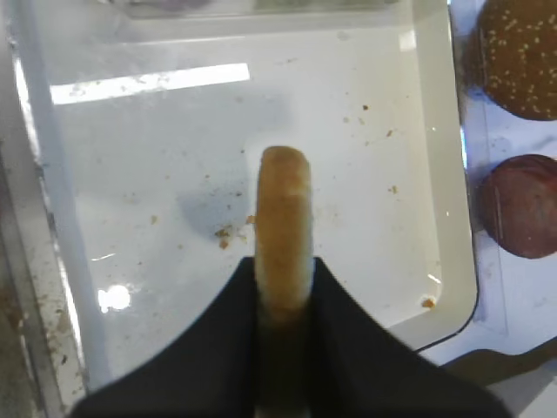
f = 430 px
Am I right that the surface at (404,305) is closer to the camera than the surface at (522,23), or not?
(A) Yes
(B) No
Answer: B
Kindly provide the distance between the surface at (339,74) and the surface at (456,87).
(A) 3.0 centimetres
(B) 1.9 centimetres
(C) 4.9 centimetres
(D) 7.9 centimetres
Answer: D
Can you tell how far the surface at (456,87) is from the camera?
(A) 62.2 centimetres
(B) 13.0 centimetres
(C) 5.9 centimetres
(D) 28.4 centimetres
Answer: D
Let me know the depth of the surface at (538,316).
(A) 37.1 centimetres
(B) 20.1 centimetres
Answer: A
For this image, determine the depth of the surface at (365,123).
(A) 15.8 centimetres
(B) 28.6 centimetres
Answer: B
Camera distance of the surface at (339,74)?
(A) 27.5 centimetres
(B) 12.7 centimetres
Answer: A
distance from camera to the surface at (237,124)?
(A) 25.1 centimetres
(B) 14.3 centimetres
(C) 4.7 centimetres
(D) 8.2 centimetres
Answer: A
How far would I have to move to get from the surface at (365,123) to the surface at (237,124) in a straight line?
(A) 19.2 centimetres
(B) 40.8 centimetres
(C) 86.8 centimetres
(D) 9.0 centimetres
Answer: D
